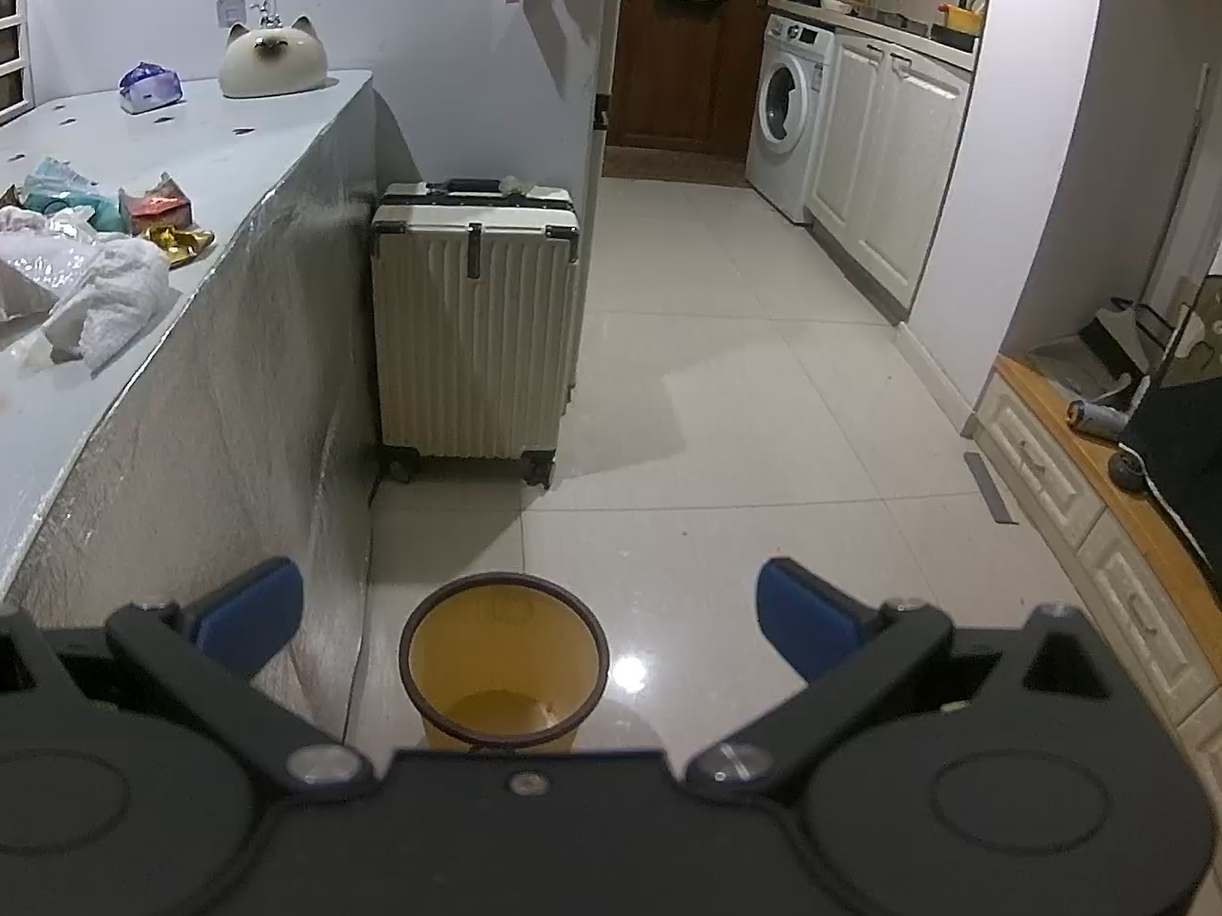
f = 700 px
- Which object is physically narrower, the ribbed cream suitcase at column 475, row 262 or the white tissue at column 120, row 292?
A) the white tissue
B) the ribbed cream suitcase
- A
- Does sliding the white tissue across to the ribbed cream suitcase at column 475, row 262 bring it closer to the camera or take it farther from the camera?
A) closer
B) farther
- B
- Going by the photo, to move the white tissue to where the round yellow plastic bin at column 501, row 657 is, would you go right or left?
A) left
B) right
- B
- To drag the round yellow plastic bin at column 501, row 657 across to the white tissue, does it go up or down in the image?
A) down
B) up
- B
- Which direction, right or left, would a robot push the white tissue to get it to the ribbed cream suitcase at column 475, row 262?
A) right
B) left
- A
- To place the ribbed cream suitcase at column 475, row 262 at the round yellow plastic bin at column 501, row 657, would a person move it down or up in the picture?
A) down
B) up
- A
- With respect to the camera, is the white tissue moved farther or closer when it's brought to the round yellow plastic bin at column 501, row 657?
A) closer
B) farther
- B
